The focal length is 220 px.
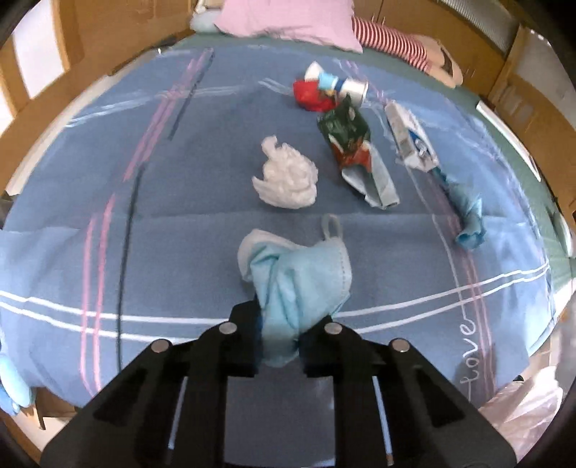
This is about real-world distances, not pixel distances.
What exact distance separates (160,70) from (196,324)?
1.546ft

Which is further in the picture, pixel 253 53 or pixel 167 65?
pixel 253 53

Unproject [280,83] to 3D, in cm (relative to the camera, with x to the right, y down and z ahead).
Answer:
(0.3, -22.9, 28.7)

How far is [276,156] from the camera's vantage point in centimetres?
15.9

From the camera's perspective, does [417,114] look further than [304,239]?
Yes

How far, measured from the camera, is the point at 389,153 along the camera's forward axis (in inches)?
9.08

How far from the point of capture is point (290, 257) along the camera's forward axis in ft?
0.281

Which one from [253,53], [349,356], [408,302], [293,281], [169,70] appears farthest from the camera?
[253,53]

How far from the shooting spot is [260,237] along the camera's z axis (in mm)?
101

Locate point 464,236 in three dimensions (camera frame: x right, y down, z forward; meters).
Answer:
(0.196, 0.005, 0.171)

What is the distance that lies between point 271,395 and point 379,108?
39.1cm

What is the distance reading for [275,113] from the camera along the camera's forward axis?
0.238 m

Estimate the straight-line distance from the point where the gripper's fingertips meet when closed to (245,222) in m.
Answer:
0.059

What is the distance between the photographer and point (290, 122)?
233 mm

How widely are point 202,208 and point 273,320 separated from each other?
0.114 m

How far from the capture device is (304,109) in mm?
251

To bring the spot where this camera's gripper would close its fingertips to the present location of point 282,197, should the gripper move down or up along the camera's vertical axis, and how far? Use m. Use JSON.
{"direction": "up", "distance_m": 0.059}

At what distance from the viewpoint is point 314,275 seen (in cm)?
8.2

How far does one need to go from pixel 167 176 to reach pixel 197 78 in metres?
0.235

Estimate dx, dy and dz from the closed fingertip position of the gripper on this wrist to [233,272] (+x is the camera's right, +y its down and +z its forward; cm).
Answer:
(-3.1, -0.7, 1.4)

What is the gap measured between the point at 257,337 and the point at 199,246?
0.307 feet

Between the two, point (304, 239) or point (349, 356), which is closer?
point (349, 356)

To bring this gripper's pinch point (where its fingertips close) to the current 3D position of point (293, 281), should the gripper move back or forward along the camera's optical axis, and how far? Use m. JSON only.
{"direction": "back", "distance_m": 0.046}

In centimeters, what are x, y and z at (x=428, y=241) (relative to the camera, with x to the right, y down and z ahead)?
(14.1, 1.0, 17.5)

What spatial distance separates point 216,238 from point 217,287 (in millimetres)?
36

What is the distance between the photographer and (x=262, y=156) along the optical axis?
19.9 centimetres

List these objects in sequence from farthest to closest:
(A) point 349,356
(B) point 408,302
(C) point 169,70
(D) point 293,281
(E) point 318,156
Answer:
1. (C) point 169,70
2. (E) point 318,156
3. (B) point 408,302
4. (D) point 293,281
5. (A) point 349,356
